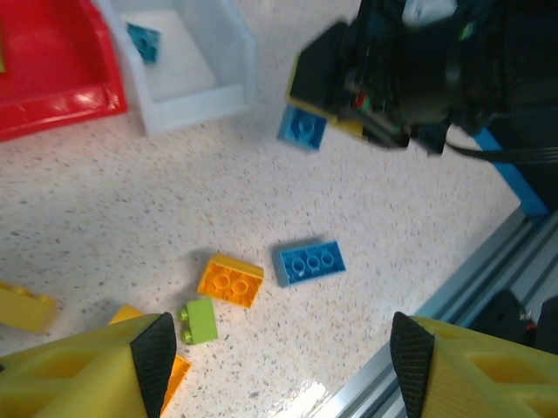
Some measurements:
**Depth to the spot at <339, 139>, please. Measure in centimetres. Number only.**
42.2

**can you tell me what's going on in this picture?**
a few toy bricks in blue, green, orange and yellow are scattered on a speckled surface near a red container and a white one, with yellow gripper fingers at the bottom and another dark gripper-like device holding a blue brick up top.

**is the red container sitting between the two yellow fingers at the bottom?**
no, it's up in the top left corner.

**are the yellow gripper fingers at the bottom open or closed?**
they're open, with a wide gap between them.

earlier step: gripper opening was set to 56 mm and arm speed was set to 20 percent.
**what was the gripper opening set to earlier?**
it was set to 56 mm.

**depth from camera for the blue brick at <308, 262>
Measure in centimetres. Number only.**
32.9

